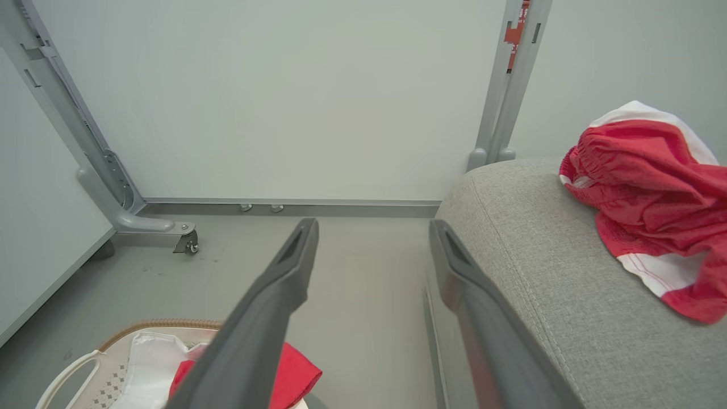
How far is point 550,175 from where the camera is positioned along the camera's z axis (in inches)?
13.90

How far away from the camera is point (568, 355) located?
7.84 inches

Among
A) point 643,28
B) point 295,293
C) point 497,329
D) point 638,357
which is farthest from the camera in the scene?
point 643,28

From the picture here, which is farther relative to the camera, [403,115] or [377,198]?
[377,198]

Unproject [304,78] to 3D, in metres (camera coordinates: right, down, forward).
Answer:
(-0.126, -0.269, 0.599)

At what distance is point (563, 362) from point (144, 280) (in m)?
0.836

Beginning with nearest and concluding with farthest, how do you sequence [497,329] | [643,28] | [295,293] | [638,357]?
[497,329] < [295,293] < [638,357] < [643,28]

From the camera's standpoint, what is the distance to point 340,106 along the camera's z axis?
0.633 meters

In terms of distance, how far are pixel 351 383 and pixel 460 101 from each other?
23.86 inches

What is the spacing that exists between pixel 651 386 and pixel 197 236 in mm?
847

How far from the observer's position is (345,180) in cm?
74.9

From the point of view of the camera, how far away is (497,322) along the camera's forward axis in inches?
2.58

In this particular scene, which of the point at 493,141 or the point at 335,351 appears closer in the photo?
the point at 335,351

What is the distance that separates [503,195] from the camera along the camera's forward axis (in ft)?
1.141

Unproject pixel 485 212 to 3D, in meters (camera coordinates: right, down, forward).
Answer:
(0.151, 0.012, 0.342)

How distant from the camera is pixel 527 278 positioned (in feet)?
0.839

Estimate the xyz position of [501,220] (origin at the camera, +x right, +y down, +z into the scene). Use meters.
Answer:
(0.160, 0.020, 0.320)

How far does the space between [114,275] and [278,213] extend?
43.8cm

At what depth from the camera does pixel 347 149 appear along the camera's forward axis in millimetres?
695

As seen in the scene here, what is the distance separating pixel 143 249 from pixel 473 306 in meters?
0.945

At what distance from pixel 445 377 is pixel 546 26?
0.644 m

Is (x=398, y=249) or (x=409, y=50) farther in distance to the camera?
(x=398, y=249)

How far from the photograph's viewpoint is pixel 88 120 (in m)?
0.663
